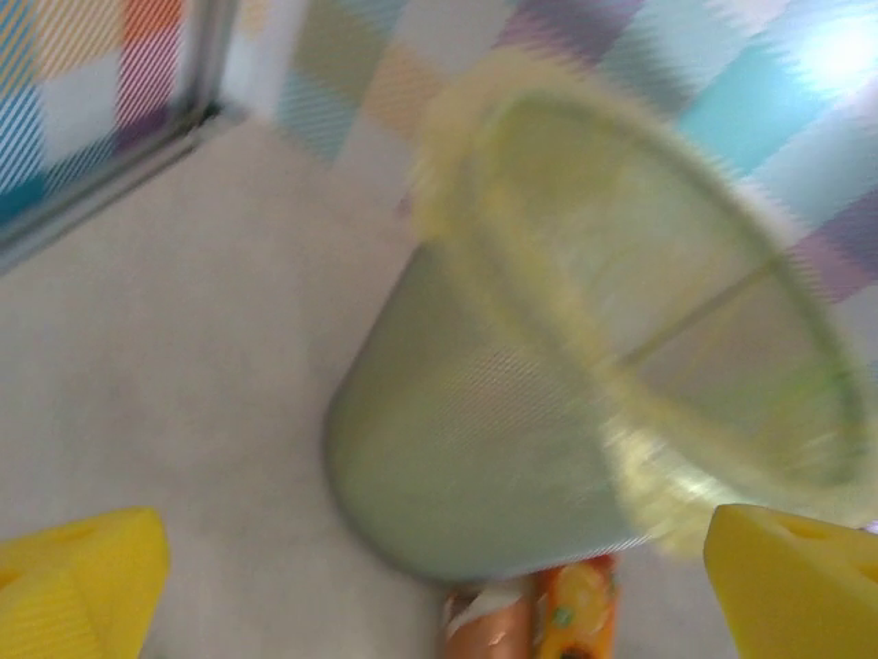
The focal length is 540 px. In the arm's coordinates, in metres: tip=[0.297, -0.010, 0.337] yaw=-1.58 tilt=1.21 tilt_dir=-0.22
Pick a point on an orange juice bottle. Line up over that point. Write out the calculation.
Orange juice bottle: at (578, 593)
Spot straight below the gripper: below the image
Gap right in the image ≈ 0.263 m
Gap up in the image ≈ 0.078 m
Image right, in the arm's axes = (cos(yaw), sin(yaw)) = (cos(-1.58), sin(-1.58)) = (-0.009, -1.000)
Image up, in the arm's axes = (-sin(yaw), cos(yaw)) = (1.000, -0.009)
Move = gap right × image right + gap up × image up = 0.263 × (-0.009, -1.000) + 0.078 × (1.000, -0.009) = (0.076, -0.264) m
New position = tip + move = (0.297, -0.010) + (0.076, -0.264) = (0.373, -0.274) m
Length of the move = √(0.076² + (-0.264)²) = 0.275 m
Lined up before the move (within 0.02 m)? 0.275 ≥ 0.02, so no
